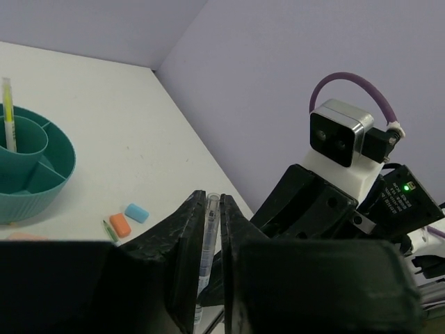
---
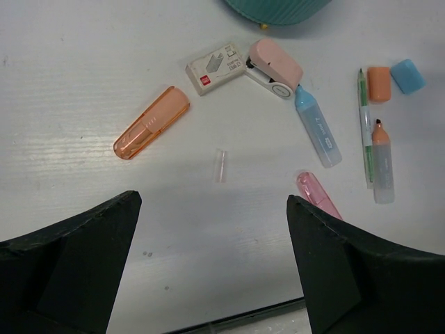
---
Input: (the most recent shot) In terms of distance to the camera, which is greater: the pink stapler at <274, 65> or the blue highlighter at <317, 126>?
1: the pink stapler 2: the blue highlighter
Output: 2
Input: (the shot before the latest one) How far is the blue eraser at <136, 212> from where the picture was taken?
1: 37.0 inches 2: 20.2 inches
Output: 2
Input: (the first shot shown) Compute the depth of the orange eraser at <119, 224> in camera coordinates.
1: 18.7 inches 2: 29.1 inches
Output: 1
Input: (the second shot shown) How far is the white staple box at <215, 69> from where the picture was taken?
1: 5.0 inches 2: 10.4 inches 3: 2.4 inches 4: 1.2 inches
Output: 2
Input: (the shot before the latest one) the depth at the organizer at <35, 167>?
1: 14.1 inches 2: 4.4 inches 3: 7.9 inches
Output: 1
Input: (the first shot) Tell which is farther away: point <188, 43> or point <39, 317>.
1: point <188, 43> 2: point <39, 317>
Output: 1
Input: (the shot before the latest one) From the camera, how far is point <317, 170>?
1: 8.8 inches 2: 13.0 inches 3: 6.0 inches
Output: 1
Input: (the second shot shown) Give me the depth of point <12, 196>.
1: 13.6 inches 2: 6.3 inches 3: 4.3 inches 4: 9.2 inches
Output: 4
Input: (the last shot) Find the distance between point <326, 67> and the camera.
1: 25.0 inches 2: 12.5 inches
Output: 2
